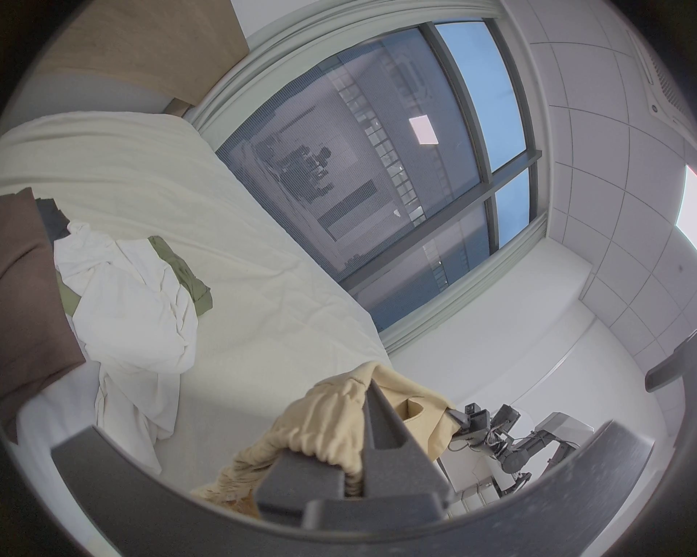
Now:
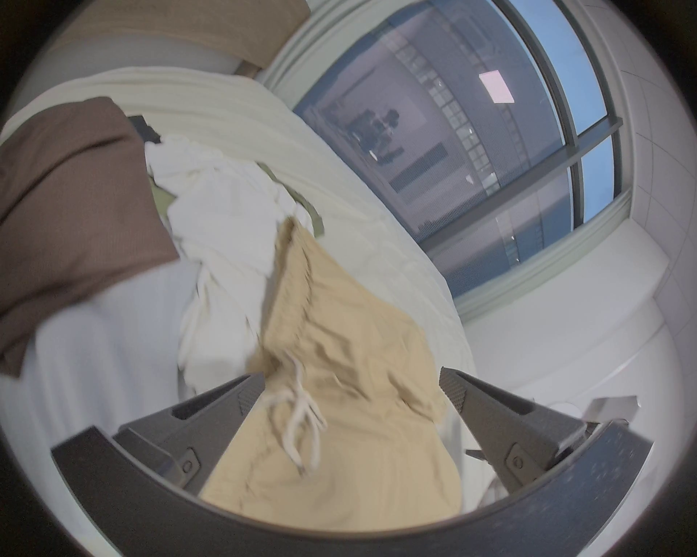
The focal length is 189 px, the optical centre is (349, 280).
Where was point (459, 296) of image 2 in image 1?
[389, 326]
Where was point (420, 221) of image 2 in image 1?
[350, 255]
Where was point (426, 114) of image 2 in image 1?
[354, 154]
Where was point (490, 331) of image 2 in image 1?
[425, 352]
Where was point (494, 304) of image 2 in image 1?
[426, 327]
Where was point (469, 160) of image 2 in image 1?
[398, 195]
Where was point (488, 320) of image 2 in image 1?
[422, 342]
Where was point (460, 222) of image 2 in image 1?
[386, 255]
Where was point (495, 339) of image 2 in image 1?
[431, 360]
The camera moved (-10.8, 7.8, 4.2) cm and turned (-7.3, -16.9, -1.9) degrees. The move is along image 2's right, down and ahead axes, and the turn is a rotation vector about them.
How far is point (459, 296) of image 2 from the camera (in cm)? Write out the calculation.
Same point in image 1: (389, 326)
Lens distortion: too large to triangulate
Depth ≈ 172.7 cm
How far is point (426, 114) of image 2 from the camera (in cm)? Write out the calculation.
Same point in image 1: (354, 154)
Lens distortion: too large to triangulate
Depth ≈ 84.3 cm
